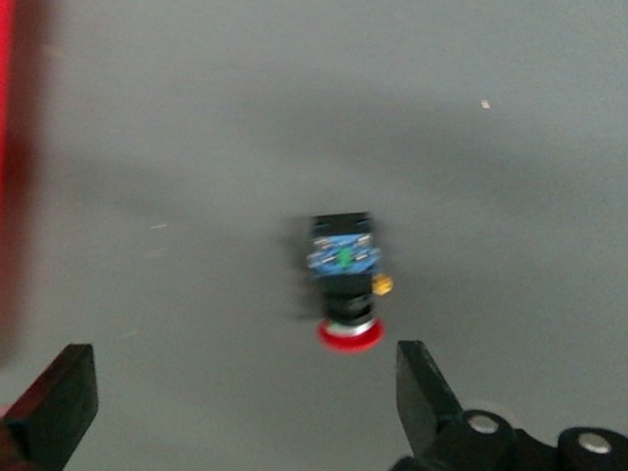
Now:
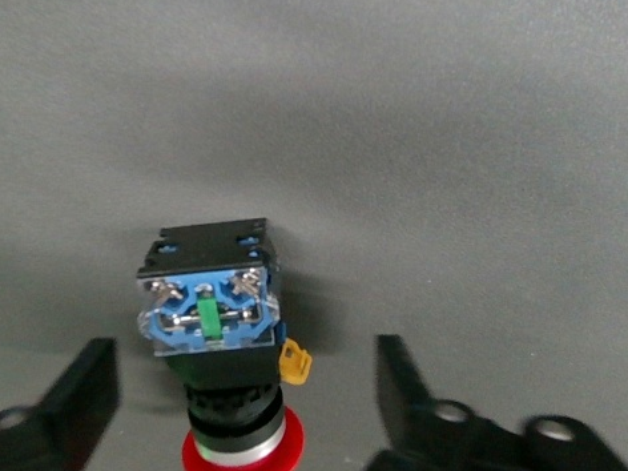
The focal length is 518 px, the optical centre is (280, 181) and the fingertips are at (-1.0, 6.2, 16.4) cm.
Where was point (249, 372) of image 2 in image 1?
[358, 287]
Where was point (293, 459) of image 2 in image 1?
[376, 336]
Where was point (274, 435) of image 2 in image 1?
[367, 322]
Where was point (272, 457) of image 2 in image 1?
[365, 334]
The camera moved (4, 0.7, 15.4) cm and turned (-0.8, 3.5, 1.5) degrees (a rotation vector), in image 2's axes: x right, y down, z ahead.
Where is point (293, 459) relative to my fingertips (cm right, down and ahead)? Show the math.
Match in image 1: (376, 336)
Lens distortion: small
Corrected for the turn = (376, 336) rotated by (0.8, -3.5, -1.5) degrees = (347, 325)
Shift in y = 325 − 459 = -134 px
Pixels from centre = 325 − 181 = 144 px
Depth = (focal length × move down − pixels from centre × move ahead) ÷ shift = (518 × 0.7 − 144 × 15.4) ÷ (-134) = (362.6 − 2217.6) ÷ (-134) = -1855 ÷ (-134) = 13.8 cm
Right of the camera = (x − centre x) × depth ÷ focal length = (293 − 280) × 13.8 ÷ 518 = 0.3 cm
Down from the camera = (y − centre y) × depth ÷ focal length = (459 − 181) × 13.8 ÷ 518 = 7.4 cm
From the fingertips = (right, down, depth) − fingertips = (0.3, 7.4, 13.8) − (-1.0, 6.2, 16.4) = (1.3, 1.2, -2.6) cm
Between the fingers? maybe
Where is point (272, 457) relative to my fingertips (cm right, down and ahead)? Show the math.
Match in image 1: (365, 334)
Lens distortion: small
Corrected for the turn = (365, 334) rotated by (0.8, -3.5, -1.5) degrees = (336, 323)
Shift in y = 323 − 457 = -134 px
Pixels from centre = 323 − 181 = 142 px
Depth = (focal length × move down − pixels from centre × move ahead) ÷ shift = (518 × 0.7 − 142 × 15.4) ÷ (-134) = (362.6 − 2186.8) ÷ (-134) = -1824.2 ÷ (-134) = 13.6 cm
Right of the camera = (x − centre x) × depth ÷ focal length = (272 − 280) × 13.6 ÷ 518 = -0.2 cm
Down from the camera = (y − centre y) × depth ÷ focal length = (457 − 181) × 13.6 ÷ 518 = 7.2 cm
From the fingertips = (right, down, depth) − fingertips = (-0.2, 7.2, 13.6) − (-1.0, 6.2, 16.4) = (0.8, 1.0, -2.8) cm
Between the fingers? maybe
